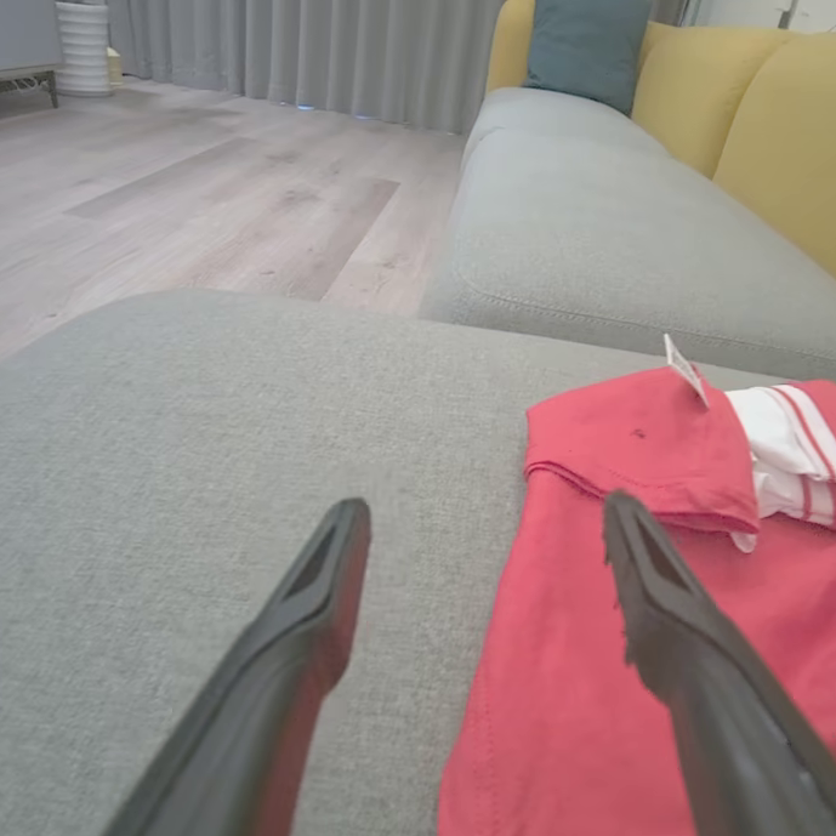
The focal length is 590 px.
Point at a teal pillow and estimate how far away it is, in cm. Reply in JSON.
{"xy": [587, 32], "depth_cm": 231.0}
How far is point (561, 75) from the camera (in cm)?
235.7
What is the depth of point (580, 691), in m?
0.191
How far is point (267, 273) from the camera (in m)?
1.377
